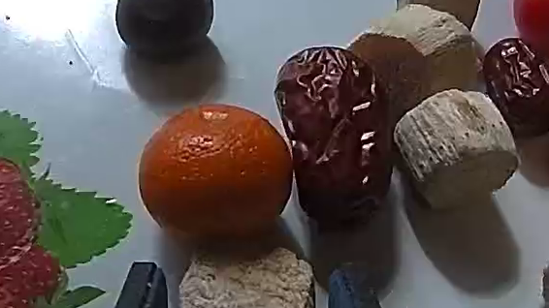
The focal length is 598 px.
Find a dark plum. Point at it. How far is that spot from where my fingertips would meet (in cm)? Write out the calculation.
Where the fingertips would meet: pixel (247, 278), depth ~ 13.1 cm
Dark plum: pixel (164, 10), depth ~ 15.5 cm
Ahead = object depth - fingertip depth = 15.5 - 13.1 = 2.4 cm
Right of the fingertips ~ -2.2 cm
Down from the fingertips ~ -6.5 cm
Distance = sqrt(ahead**2 + right**2 + down**2) = sqrt(2.4**2 + (-2.2)**2 + (-6.5)**2) = 7.3 cm
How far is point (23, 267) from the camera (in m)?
0.13
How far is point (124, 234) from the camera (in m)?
0.14
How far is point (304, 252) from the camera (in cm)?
13.7
